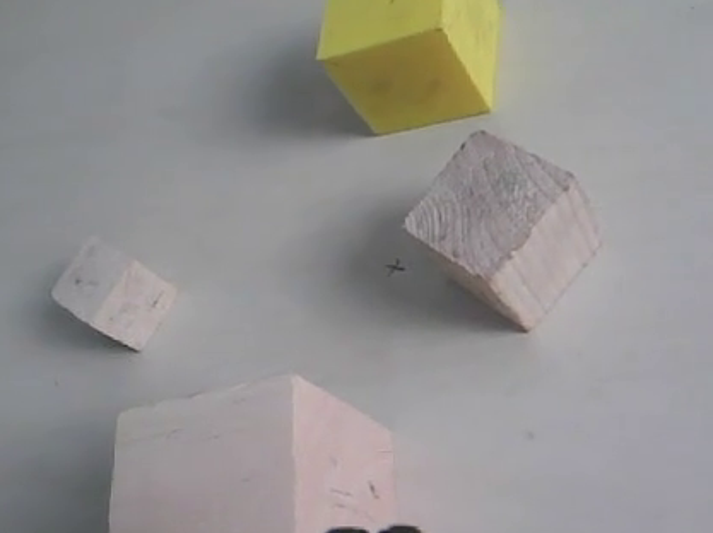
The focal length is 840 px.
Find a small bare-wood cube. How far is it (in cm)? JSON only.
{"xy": [113, 291], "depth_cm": 41.7}
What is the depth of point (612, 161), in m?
0.35
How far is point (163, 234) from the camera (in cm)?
47.0
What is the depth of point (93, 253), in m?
0.43
